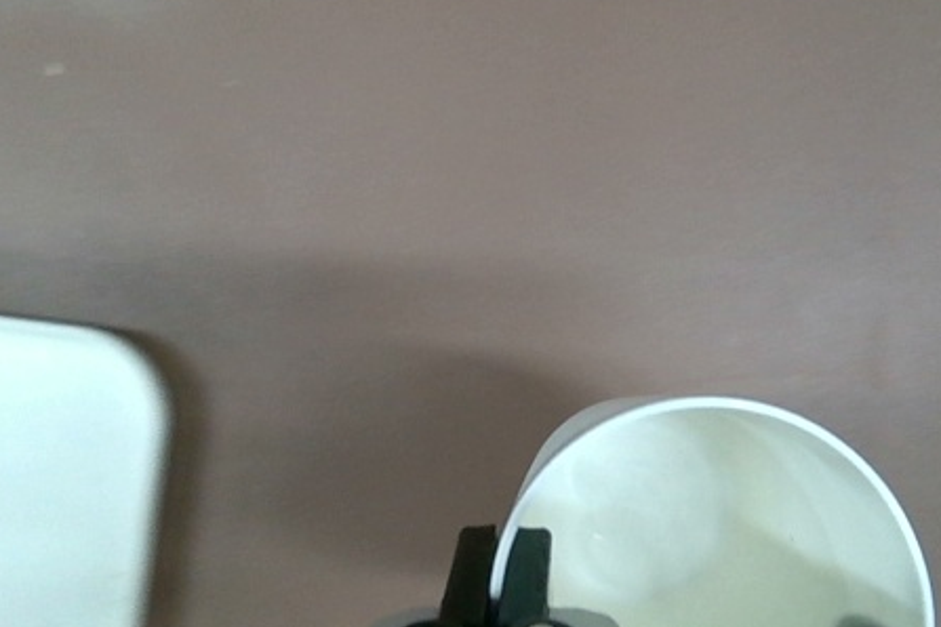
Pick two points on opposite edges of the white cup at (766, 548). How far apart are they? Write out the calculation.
Real size ≈ 8.0 cm
Edge pixels: (523, 485), (928, 590)
Size in the image = √((928 − 523)² + (590 − 485)²) = 418 px
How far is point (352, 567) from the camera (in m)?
0.284
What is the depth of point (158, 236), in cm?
28.9
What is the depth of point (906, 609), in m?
0.158
